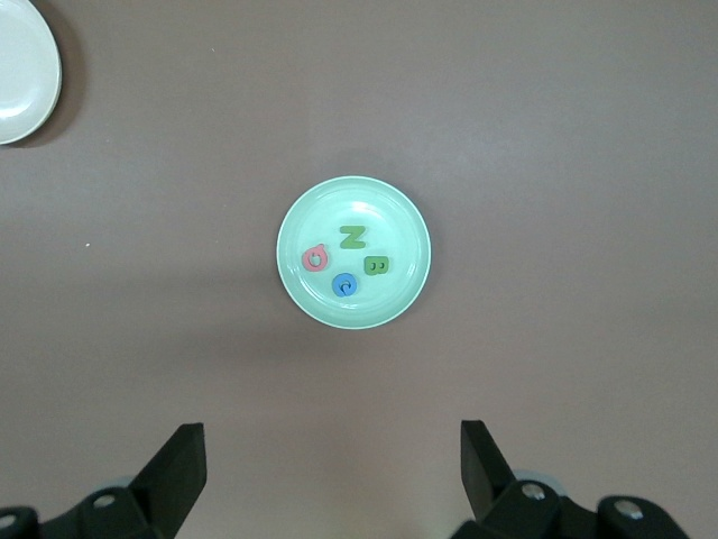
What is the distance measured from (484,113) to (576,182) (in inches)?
5.88

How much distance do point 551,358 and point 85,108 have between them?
70.9cm

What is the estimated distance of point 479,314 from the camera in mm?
591

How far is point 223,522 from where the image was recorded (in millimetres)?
650

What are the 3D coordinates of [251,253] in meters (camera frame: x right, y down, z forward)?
(-0.148, -0.024, 0.587)

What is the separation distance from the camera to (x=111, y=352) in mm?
615

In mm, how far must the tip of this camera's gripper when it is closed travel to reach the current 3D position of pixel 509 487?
74

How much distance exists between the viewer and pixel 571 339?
0.592 m

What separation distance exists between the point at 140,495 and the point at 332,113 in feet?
1.692

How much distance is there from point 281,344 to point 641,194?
518 millimetres

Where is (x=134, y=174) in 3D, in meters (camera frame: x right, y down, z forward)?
(-0.304, -0.129, 0.576)

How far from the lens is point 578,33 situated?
1.748 feet

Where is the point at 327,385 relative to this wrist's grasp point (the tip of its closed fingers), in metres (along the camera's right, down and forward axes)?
(-0.038, 0.101, 0.449)

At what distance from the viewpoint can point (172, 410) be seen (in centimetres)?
62.6

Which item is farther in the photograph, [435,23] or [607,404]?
[607,404]

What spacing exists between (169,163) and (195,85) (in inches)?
4.15

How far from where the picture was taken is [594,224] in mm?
567

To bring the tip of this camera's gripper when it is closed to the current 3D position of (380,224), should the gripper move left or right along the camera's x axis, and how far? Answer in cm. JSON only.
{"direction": "right", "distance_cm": 3.6}

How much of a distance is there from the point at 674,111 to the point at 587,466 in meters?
0.494

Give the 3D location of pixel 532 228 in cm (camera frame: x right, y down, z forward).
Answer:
(22.5, -5.6, 57.1)

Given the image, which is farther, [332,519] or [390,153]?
[332,519]

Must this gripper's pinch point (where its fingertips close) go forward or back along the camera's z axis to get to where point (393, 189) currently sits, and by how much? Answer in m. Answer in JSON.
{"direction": "forward", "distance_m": 0.383}

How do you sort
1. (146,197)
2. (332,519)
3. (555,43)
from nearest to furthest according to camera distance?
1. (555,43)
2. (146,197)
3. (332,519)

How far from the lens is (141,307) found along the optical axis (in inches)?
23.76

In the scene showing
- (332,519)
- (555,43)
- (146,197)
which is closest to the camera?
(555,43)

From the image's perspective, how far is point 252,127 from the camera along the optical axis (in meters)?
0.562

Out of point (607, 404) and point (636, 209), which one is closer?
point (636, 209)
